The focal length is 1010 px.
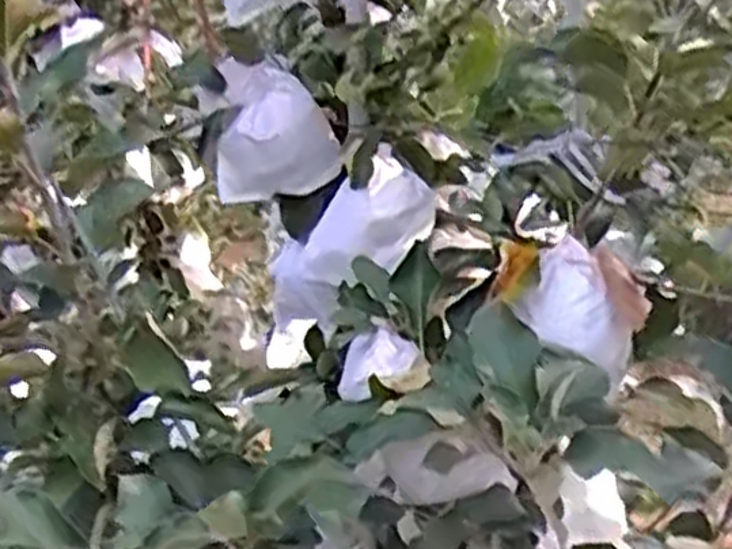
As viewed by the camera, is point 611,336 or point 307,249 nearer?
point 611,336

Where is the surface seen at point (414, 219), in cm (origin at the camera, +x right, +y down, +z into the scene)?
(4.9, -5.5, 100.2)

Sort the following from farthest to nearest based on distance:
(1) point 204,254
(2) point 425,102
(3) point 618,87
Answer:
1. (1) point 204,254
2. (2) point 425,102
3. (3) point 618,87

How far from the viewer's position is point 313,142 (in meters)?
1.08

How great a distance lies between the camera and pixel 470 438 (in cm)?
78.2

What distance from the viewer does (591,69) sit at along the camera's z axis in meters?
0.71

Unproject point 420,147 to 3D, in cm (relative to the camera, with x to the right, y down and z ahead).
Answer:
(5.7, -13.3, 105.3)

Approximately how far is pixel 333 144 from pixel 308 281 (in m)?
0.16

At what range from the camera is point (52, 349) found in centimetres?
91.7

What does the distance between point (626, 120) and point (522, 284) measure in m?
0.16

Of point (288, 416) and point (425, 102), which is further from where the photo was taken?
point (425, 102)

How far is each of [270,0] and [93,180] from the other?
295 millimetres

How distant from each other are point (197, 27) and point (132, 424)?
69.9 cm

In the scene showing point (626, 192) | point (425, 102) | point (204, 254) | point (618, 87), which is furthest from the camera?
point (204, 254)

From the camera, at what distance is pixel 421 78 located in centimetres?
100.9

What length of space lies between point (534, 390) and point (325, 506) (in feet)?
0.60

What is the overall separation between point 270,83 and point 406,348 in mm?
350

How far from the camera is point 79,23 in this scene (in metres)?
1.57

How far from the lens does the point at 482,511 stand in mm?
837

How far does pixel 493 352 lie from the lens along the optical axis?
701 mm

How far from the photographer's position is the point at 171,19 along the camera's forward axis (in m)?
1.46

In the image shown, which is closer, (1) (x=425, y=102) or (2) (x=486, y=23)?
(2) (x=486, y=23)

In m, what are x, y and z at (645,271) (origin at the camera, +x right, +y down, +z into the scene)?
(0.234, -0.003, 0.850)
